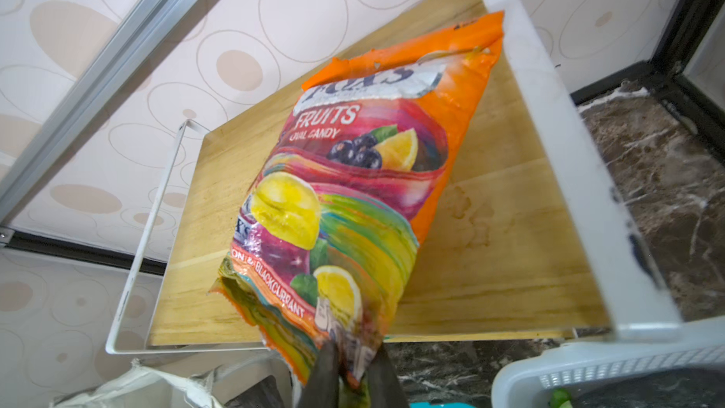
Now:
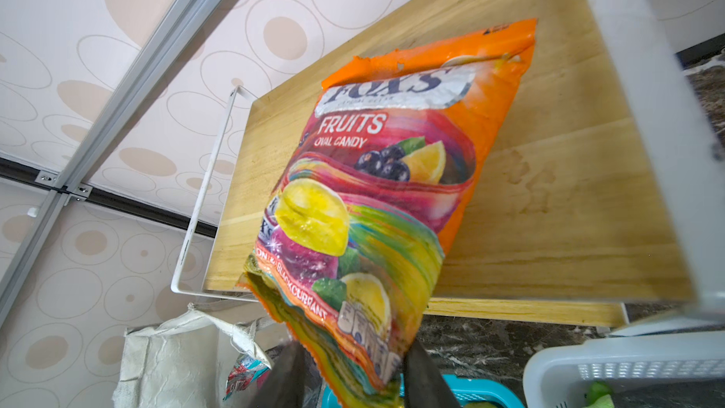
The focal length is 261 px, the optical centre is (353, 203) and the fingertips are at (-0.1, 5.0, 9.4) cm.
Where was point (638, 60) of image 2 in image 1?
[547, 110]
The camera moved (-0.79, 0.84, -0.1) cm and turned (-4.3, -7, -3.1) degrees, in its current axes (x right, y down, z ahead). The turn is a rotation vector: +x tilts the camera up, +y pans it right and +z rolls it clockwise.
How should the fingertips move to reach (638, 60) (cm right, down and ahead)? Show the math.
In image 1: (547, 110)
Lens distortion: small
With the camera's turn undone = (547, 110) rotated by (4.3, 7, 3.1) degrees = (615, 89)
Parallax in y = 89 - 60 = 29 px
Pixels from centre = 89 - 203 = -114 px
Depth = (focal length × move down - pixels from centre × move ahead) / parallax = (261 × 0.84 - (-114) × (-0.1)) / 29 = (219.24 - 11.4) / 29 = 207.84 / 29 = 7.2 cm
Right of the camera ≈ 7.9 cm
Down from the camera ≈ -3.7 cm
Offset = (right, down, depth) - fingertips = (7.9, -3.7, 7.2) - (-0.1, 5.0, 9.4) = (8.0, -8.7, -2.2) cm
Between the fingers? no
